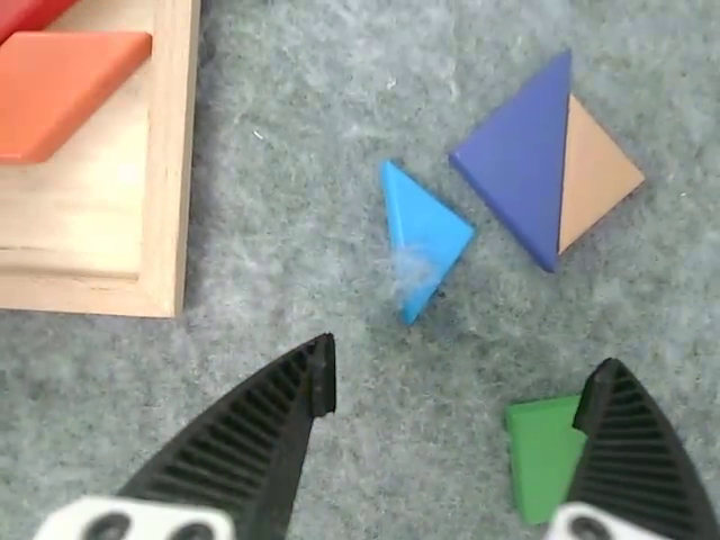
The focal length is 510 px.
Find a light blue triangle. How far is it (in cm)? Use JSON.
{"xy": [421, 236], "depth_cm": 14.6}
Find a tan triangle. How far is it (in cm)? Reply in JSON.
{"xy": [595, 174], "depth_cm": 15.1}
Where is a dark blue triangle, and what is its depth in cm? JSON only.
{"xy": [523, 164], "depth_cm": 15.0}
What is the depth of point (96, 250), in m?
0.15
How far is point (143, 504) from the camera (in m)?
0.07
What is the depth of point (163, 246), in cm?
14.1
